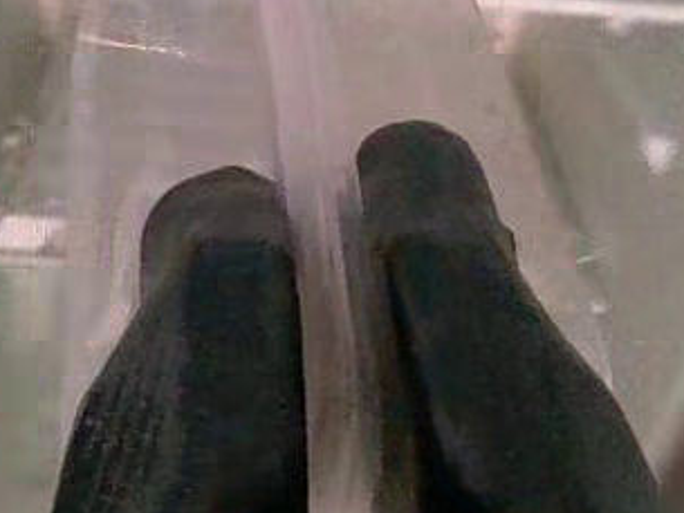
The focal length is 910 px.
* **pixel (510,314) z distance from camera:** 7.1 cm
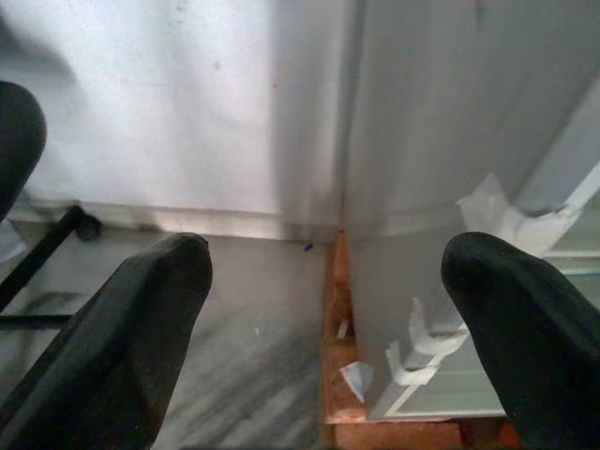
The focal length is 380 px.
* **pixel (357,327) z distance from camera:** 57.5 cm
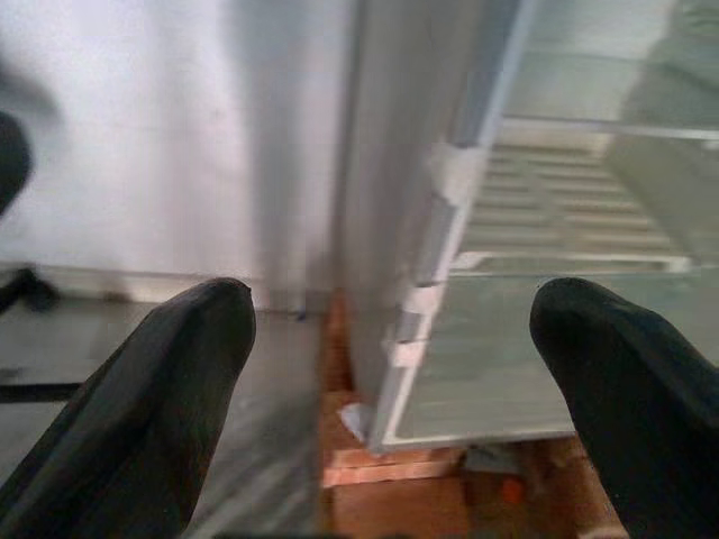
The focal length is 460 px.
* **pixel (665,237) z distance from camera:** 55.1 cm
